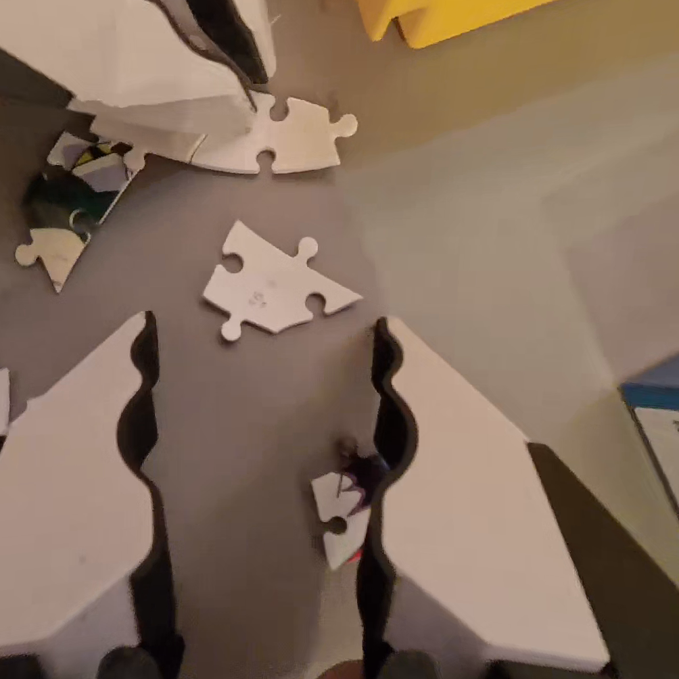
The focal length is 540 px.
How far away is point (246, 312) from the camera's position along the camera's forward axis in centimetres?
15.1

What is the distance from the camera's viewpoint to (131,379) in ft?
0.330

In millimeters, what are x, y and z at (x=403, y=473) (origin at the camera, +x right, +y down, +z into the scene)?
(9, 22, 87)

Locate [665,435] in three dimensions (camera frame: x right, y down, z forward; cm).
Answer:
(8.3, 2.6, 15.5)

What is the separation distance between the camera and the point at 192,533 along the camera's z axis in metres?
0.146

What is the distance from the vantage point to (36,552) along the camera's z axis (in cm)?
6.5

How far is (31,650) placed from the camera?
5.5 centimetres

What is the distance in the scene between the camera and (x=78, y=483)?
7.6 centimetres

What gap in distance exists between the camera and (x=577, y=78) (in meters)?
0.169

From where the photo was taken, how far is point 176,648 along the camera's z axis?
14.2cm

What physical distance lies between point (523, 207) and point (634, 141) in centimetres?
3.6

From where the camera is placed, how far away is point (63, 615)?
0.191 feet

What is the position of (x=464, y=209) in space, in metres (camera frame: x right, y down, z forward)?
(0.033, -0.035, 0.163)

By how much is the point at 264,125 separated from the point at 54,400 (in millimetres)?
98
